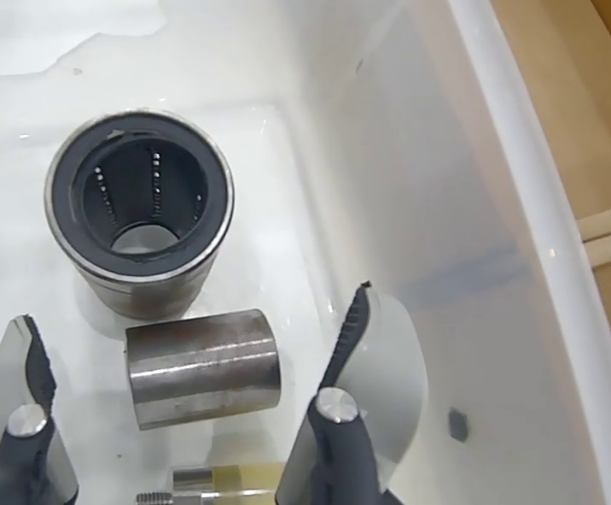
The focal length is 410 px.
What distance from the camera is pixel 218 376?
126 millimetres

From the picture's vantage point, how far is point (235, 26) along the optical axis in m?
0.169

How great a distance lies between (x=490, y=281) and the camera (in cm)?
13.6

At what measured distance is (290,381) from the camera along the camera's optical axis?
6.74 inches

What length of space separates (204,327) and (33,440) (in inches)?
2.76

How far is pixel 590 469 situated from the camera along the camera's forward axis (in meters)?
0.098

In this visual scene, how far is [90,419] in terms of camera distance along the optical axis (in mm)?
141

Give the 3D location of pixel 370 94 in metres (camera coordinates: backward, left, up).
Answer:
(-0.166, -0.022, 0.057)

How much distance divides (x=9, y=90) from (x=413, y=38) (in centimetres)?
15.3

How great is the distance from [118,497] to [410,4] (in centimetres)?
19.6

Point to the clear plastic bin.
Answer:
(507, 133)

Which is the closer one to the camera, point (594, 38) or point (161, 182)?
point (161, 182)

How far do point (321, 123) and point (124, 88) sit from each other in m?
0.089

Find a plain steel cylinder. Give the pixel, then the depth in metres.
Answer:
(202, 375), 0.125 metres

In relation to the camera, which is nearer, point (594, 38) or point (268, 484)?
point (268, 484)

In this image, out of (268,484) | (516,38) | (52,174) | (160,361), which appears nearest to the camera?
(52,174)

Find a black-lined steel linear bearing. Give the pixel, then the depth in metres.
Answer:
[140, 209], 0.150 metres

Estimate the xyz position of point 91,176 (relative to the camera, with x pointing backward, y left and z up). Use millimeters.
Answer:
(-107, 60, 22)

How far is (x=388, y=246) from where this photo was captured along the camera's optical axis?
17.7cm

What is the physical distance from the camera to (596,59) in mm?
282
